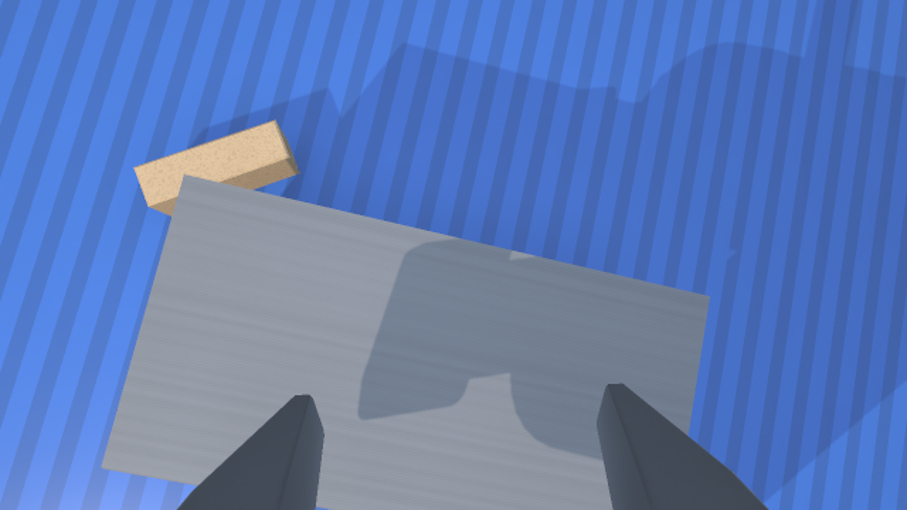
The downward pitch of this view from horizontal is 81°.
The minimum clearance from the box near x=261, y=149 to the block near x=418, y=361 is 1.4 cm.
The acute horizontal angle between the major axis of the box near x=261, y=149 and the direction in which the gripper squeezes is 20°.
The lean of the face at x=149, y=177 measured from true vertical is 90°.
